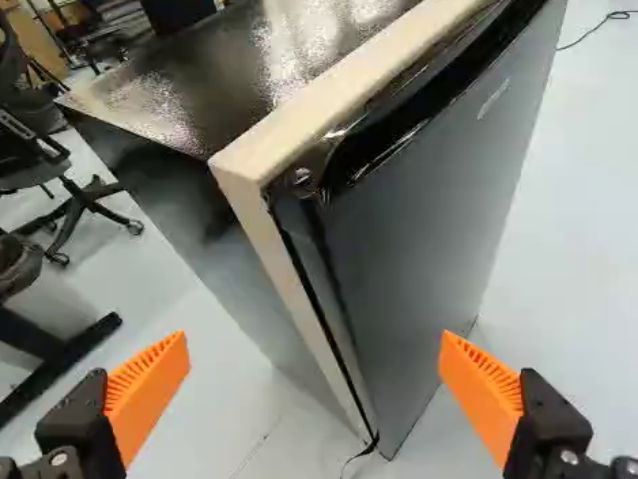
Is the distance from the camera to the spot at pixel (x=12, y=127) greater than the distance to the spot at pixel (x=215, y=113)? -> Yep.
Is the distance from the camera to the spot at pixel (x=82, y=53) greater than the distance to the spot at pixel (x=449, y=290)? -> Yep.
Is the distance from the camera to the spot at pixel (x=411, y=57) greater than the distance to the spot at pixel (x=53, y=385)? -> Nope.
Depth reading at the spot at pixel (x=106, y=353)? Measure in m. Answer in a sentence. -> The depth is 1.098 metres.
What is the distance between the spot at pixel (x=411, y=57) and the spot at pixel (x=449, y=290), measured point to point? Measure in m. Tell me briefly. -> 0.330 metres or so.
what is distance between the spot at pixel (x=12, y=127) and the spot at pixel (x=215, y=113)
Measure in m. Tell me briefly. -> Around 1.291 metres.
Give the 3D distance separating the spot at pixel (x=82, y=53) and the spot at pixel (x=53, y=385). Measure in m. Tell me briefly. -> Close to 3.701 metres.
